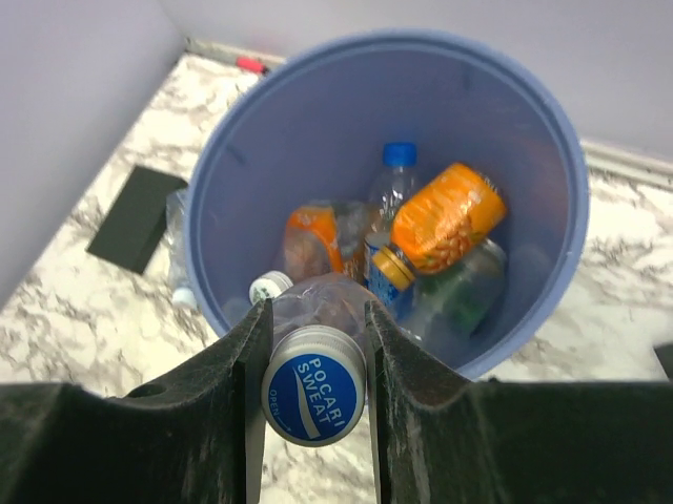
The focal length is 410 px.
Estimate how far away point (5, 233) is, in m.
0.657
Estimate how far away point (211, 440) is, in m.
0.070
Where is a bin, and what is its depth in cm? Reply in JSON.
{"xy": [302, 139], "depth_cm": 34.4}
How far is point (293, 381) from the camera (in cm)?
11.1
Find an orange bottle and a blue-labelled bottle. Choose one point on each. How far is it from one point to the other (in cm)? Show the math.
Orange bottle: at (452, 214), depth ~ 32.3 cm
Blue-labelled bottle: at (313, 382), depth ~ 11.1 cm
Offset across the image ~ 11.6 cm
Depth offset = 32.3 - 11.1 = 21.2 cm
Distance = sqrt(offset across the image**2 + depth offset**2) = sqrt(11.6**2 + 21.2**2) = 24.2 cm
